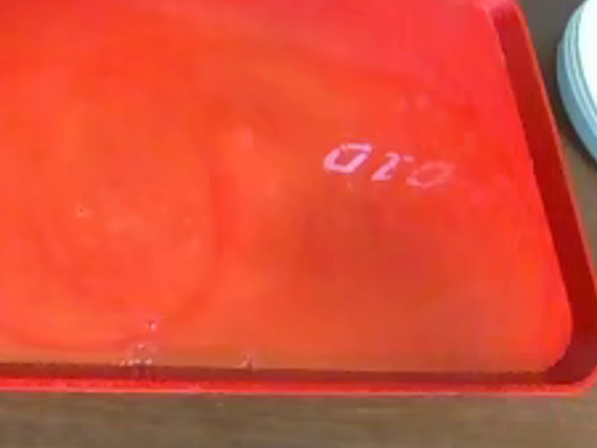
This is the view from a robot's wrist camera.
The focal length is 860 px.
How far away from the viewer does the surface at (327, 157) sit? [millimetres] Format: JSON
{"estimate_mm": 490}
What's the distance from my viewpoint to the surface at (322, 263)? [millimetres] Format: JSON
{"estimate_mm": 461}
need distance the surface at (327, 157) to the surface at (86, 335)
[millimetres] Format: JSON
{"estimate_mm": 175}
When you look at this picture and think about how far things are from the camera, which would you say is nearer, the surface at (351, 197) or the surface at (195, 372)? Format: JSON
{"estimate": "surface at (195, 372)"}
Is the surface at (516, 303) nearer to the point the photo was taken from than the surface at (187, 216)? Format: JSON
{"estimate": false}
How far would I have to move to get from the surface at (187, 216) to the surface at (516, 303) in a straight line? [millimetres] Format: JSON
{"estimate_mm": 205}
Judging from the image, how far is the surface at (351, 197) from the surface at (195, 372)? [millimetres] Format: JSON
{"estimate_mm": 141}
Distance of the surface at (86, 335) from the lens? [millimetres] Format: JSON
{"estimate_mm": 386}
